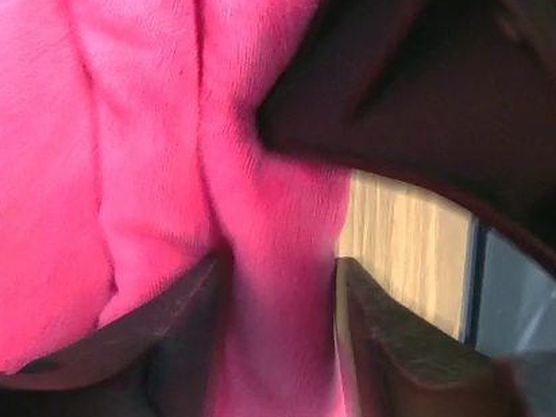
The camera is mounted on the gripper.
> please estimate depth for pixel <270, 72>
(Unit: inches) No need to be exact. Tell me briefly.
The camera is 5 in from pixel <270, 72>.
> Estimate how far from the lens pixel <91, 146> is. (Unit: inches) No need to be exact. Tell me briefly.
About 5 in.
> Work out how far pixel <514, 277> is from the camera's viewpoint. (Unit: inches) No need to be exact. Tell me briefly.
The depth is 12 in.
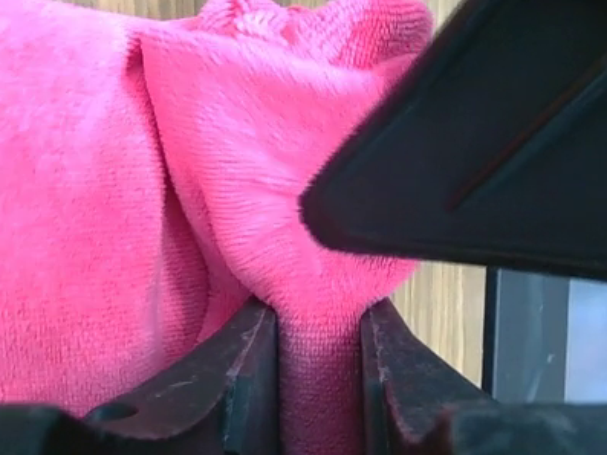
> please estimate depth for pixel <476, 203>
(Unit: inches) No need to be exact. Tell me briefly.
The camera is 4 in from pixel <476, 203>.
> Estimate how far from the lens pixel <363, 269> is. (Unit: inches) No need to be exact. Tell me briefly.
About 5 in.
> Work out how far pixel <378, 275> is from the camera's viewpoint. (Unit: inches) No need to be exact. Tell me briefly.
The depth is 5 in.
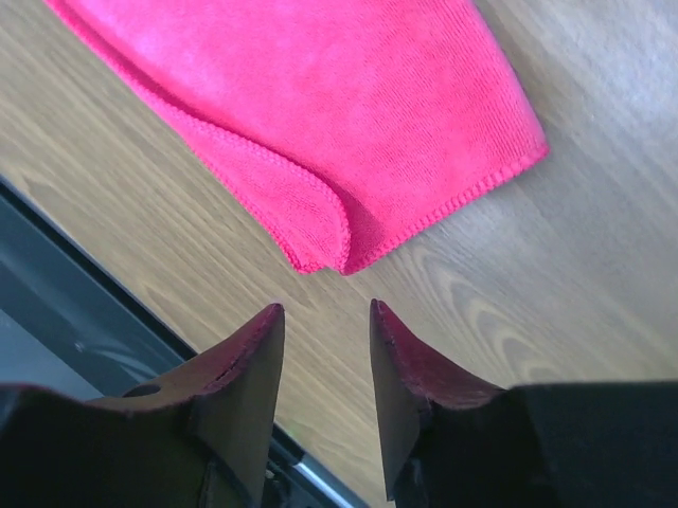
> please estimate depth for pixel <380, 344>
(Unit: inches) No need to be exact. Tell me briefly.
The camera is 4 in from pixel <380, 344>.
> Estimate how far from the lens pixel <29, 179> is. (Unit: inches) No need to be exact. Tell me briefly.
About 11 in.
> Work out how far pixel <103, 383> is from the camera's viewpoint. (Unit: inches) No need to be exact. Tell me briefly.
The depth is 15 in.
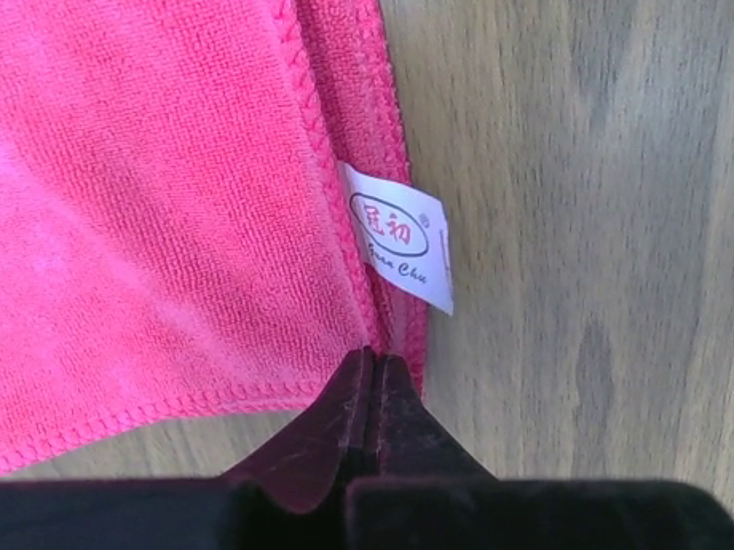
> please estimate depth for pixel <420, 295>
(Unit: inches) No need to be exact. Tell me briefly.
The camera is 5 in from pixel <420, 295>.
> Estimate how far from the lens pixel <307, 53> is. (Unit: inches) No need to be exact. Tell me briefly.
About 5 in.
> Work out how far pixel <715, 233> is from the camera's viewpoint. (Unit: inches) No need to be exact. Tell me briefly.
The depth is 5 in.
